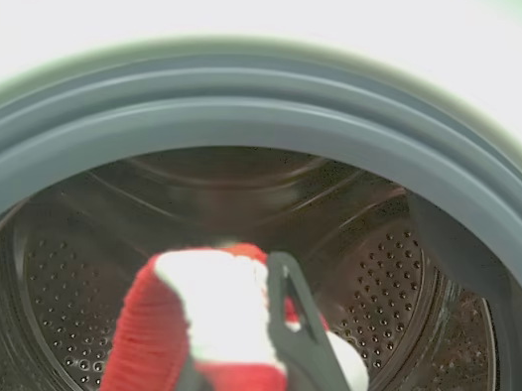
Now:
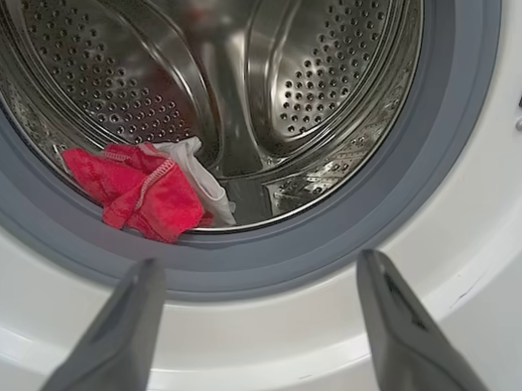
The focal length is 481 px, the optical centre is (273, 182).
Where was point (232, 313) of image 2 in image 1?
out of view
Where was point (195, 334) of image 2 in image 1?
out of view
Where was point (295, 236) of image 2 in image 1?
out of view
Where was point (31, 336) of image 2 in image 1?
out of view
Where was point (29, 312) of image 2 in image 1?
out of view
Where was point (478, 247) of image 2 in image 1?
out of view
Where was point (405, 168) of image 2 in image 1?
out of view
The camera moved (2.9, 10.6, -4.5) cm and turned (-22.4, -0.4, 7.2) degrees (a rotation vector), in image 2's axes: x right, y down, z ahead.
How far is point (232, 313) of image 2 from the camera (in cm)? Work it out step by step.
In image 1: out of view, so can't triangulate
Estimated depth ≈ 33.9 cm
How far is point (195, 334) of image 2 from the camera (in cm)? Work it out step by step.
In image 1: out of view, so can't triangulate
Estimated depth ≈ 34.3 cm
